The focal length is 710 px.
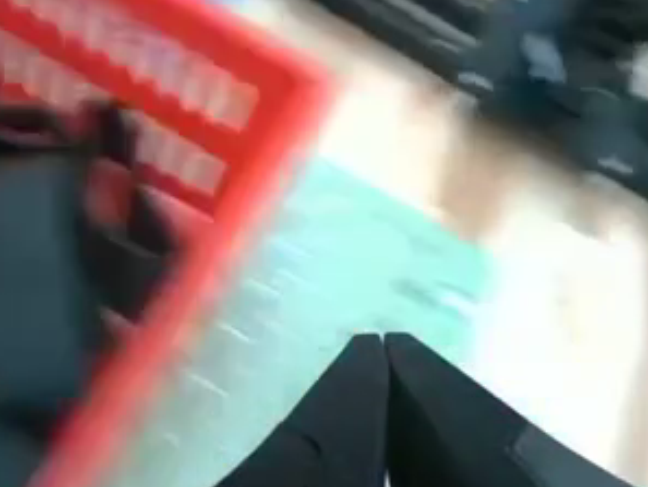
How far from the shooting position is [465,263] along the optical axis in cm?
22.0

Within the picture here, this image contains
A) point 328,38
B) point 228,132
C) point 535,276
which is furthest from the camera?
point 328,38

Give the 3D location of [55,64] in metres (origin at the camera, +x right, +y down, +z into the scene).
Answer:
(-0.068, -0.046, 0.179)

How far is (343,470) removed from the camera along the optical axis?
64 mm

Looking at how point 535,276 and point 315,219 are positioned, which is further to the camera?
point 535,276

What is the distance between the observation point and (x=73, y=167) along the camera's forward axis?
0.149 m

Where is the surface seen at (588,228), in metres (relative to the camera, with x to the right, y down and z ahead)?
(0.167, -0.010, 0.447)

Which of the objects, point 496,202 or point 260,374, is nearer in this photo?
point 260,374

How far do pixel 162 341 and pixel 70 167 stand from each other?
0.049 meters

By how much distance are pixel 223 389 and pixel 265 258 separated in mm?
40

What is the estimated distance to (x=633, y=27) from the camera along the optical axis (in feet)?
1.354

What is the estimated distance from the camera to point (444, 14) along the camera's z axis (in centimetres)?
48.5

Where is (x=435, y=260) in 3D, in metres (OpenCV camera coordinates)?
(0.034, 0.005, 0.216)

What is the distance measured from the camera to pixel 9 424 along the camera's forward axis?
0.404 ft

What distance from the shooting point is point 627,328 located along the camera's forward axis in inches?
16.40

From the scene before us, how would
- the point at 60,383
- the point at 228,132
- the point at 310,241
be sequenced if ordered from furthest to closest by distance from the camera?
1. the point at 310,241
2. the point at 228,132
3. the point at 60,383

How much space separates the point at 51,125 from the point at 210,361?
6.8 cm

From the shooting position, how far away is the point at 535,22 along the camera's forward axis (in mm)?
456

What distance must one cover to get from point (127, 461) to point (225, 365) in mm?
33

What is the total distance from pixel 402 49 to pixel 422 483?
425mm

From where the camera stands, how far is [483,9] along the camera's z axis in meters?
0.497

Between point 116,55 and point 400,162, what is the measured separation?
27.0 cm

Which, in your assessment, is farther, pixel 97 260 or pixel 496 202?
pixel 496 202
